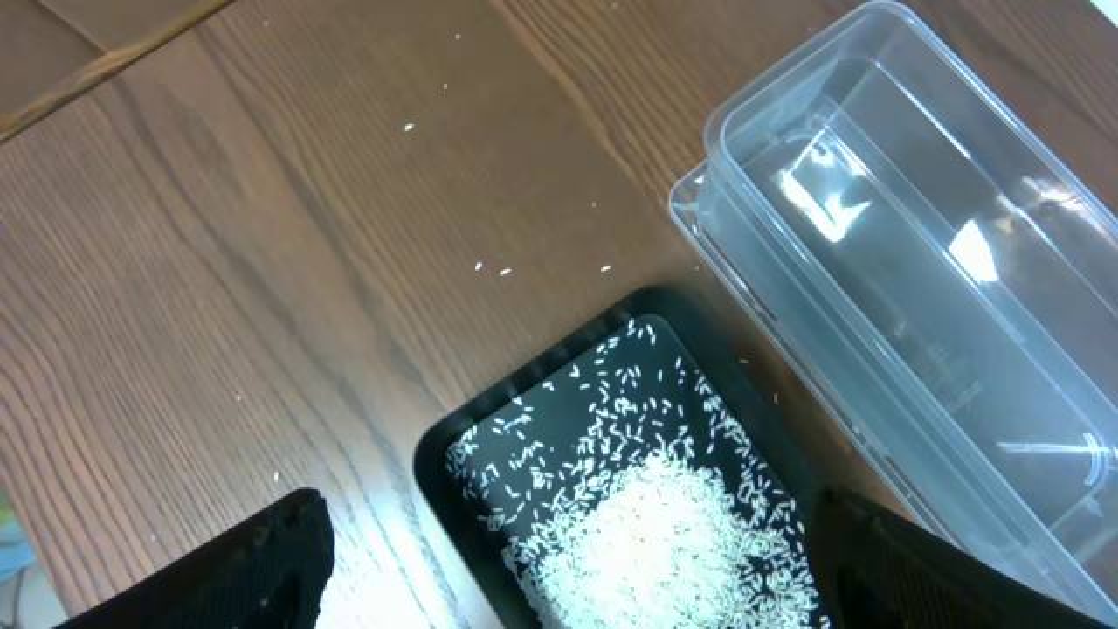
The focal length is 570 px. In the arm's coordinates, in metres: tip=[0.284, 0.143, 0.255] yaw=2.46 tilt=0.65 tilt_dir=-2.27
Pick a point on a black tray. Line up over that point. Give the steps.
Black tray: pixel (661, 303)
Where the gripper would land: (554, 450)
Offset right in the picture ≈ 0.070 m
Offset up in the picture ≈ 0.095 m
Picture right, in the arm's axes = (cos(yaw), sin(yaw)) = (cos(2.46), sin(2.46)) = (-0.777, 0.630)
Picture up, in the arm's axes = (-sin(yaw), cos(yaw)) = (-0.630, -0.777)
Move = offset right * picture right + offset up * picture up = 0.070 * (-0.777, 0.630) + 0.095 * (-0.630, -0.777) = (-0.114, -0.030) m
Target = tip + move = (0.284, 0.143) + (-0.114, -0.030) = (0.170, 0.113) m
Length of the move = sqrt((-0.114)^2 + (-0.030)^2) = 0.118 m
Lined up before moving (within 0.02 m)? 0.118 >= 0.02, so no
